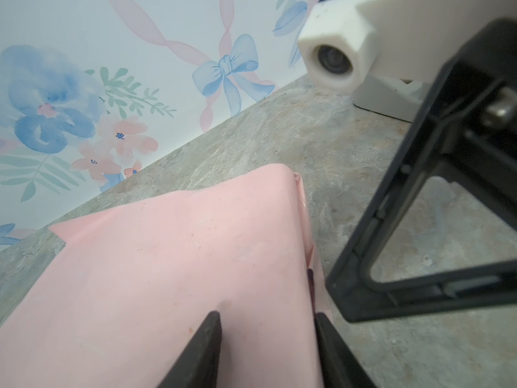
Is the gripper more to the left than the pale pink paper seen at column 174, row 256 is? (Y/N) N
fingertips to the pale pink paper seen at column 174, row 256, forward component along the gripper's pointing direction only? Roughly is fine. That'd be 4 cm.
